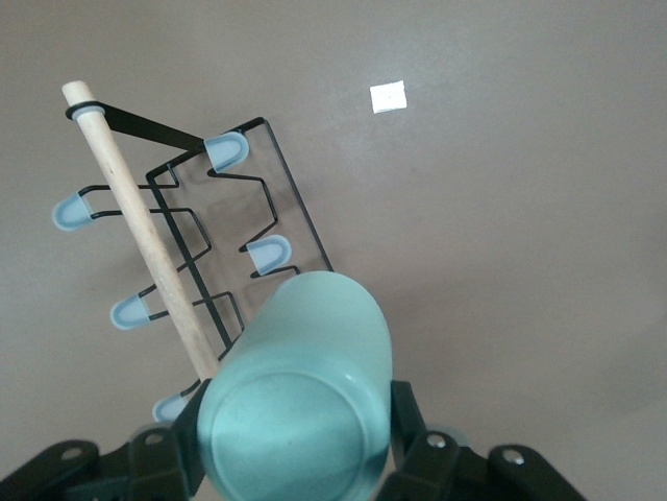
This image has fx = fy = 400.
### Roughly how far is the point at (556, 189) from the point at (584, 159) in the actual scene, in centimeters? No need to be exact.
approx. 4 centimeters

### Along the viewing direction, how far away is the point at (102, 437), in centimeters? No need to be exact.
approx. 45 centimeters

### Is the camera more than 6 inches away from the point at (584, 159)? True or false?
true

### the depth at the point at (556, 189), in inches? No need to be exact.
approx. 15 inches

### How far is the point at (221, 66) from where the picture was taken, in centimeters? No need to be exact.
approx. 38 centimeters

